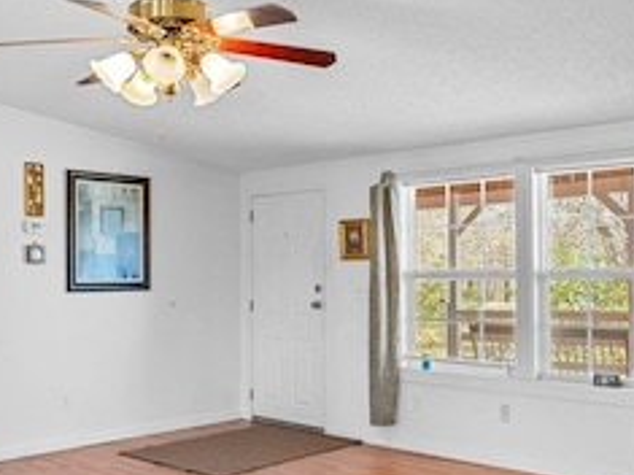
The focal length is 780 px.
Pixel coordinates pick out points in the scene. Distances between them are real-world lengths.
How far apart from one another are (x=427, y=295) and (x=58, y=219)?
9.07 ft

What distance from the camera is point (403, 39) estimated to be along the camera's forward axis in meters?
3.69

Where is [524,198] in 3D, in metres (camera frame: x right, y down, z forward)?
(1.34, -0.25, 5.23)

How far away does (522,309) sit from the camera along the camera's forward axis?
17.1 feet

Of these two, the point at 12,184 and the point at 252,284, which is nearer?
the point at 12,184

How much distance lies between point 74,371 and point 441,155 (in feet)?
10.1

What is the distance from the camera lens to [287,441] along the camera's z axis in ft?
19.2

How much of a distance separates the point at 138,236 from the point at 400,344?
7.24 ft

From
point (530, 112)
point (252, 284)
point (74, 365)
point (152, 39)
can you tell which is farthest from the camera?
point (252, 284)

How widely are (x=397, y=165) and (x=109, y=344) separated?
2567mm

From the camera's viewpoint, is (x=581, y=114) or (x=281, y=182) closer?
(x=581, y=114)

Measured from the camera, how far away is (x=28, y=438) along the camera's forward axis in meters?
5.29

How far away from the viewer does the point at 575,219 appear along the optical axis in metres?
5.10

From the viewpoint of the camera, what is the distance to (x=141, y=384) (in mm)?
6071

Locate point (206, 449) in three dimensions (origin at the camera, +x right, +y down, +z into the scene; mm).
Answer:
(-812, 1535, 5523)

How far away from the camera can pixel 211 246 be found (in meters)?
6.71

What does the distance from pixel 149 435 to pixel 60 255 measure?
62.9 inches

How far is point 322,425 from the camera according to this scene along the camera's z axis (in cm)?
624

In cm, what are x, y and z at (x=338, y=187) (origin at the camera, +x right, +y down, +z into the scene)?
(15, -38, 621)

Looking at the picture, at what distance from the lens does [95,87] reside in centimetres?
478

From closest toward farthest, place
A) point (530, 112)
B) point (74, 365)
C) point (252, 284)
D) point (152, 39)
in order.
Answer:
1. point (152, 39)
2. point (530, 112)
3. point (74, 365)
4. point (252, 284)

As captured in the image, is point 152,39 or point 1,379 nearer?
point 152,39

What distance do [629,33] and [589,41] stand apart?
17 centimetres
